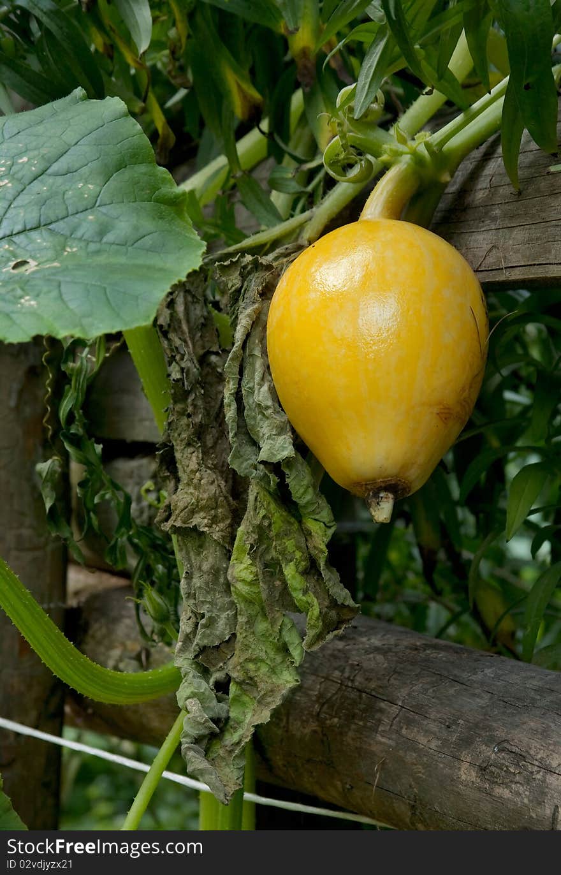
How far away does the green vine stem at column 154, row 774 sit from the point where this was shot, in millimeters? The camera is 747 mm from the green vine stem at column 154, row 774.
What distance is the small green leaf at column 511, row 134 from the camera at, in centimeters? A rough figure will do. The small green leaf at column 511, row 134 sits about 66 cm away.
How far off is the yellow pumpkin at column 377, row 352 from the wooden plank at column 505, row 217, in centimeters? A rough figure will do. They're about 13 cm apart.
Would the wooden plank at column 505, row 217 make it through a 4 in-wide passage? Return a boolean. True
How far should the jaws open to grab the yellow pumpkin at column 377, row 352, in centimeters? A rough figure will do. It measures about 11 cm.
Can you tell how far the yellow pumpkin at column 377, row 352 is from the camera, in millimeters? It's 628 mm away.
